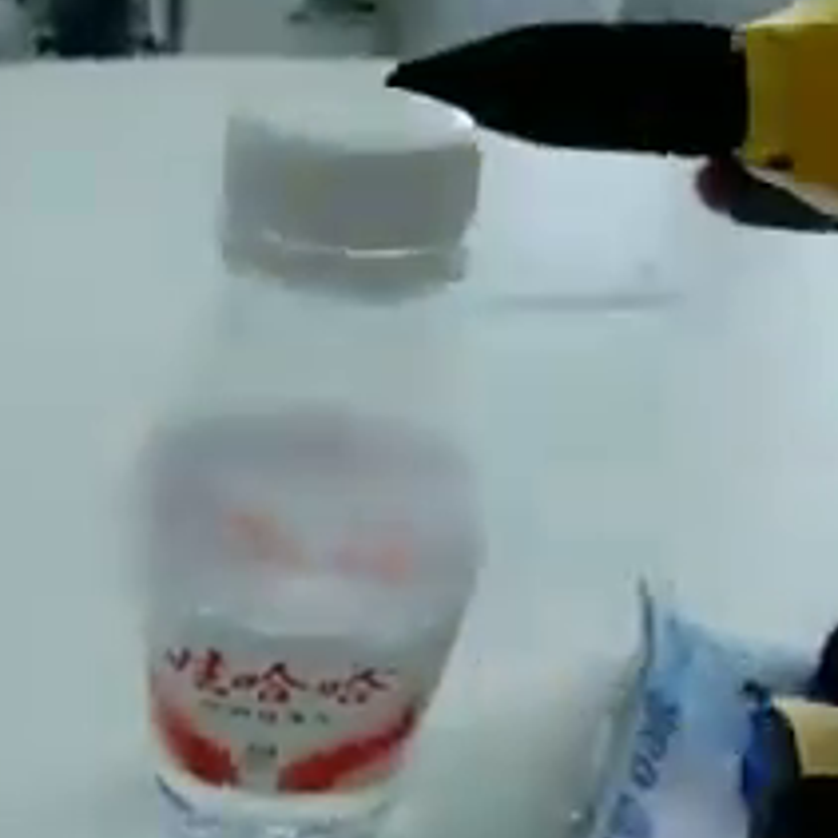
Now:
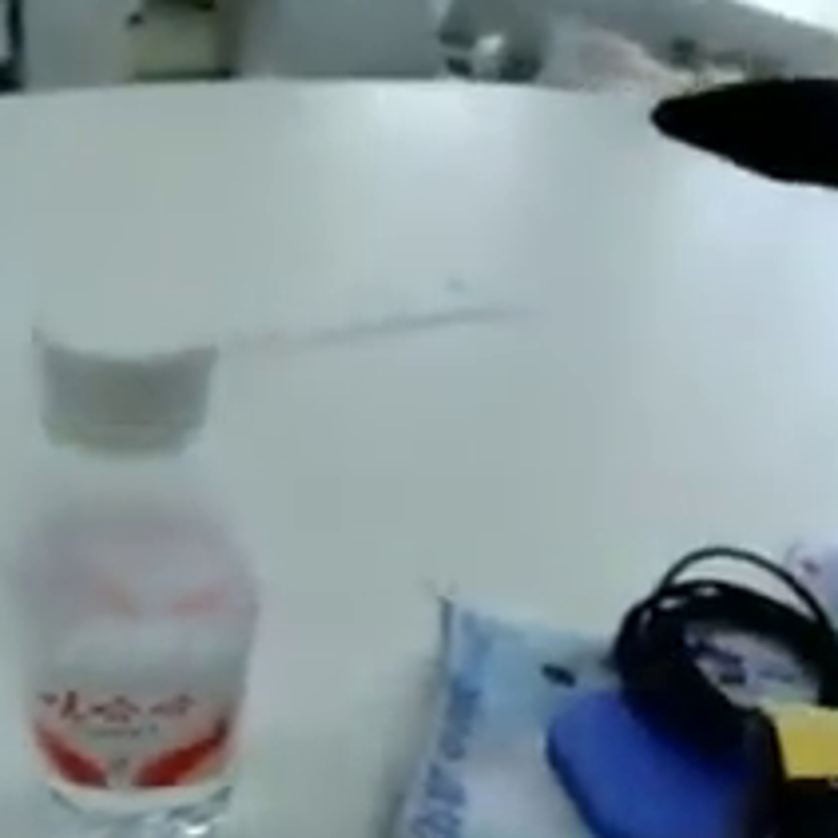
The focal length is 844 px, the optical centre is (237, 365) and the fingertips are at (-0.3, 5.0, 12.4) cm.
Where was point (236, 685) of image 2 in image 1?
[434, 667]
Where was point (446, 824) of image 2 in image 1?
out of view
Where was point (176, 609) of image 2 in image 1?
[354, 563]
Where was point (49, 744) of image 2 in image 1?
[170, 725]
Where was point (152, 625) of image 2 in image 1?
[321, 580]
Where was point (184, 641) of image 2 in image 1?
[366, 605]
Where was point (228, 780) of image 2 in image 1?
[393, 790]
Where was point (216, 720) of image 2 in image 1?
[402, 712]
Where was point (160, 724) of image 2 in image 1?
[329, 711]
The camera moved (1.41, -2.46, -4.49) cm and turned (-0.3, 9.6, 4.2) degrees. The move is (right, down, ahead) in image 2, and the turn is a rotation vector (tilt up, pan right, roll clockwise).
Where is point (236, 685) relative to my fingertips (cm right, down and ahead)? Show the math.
Match in image 1: (434, 667)
Lens distortion: too large to triangulate
Depth ≈ 17.7 cm
Right of the camera ≈ 0.0 cm
Down from the camera ≈ 7.1 cm
From the fingertips = (right, down, depth) - fingertips = (0.0, 7.1, 17.7) - (-0.3, 5.0, 12.4) = (0.3, 2.1, 5.3) cm
If I closed now, would that point be between the fingertips? no
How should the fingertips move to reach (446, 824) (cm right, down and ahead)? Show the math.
Match in image 1: out of view, so can't triangulate
Depth ≈ 22.6 cm
Right of the camera ≈ 6.4 cm
Down from the camera ≈ 14.1 cm
From the fingertips = (right, down, depth) - fingertips = (6.4, 14.1, 22.6) - (-0.3, 5.0, 12.4) = (6.7, 9.1, 10.2) cm
If I closed now, would that point be between the fingertips? no
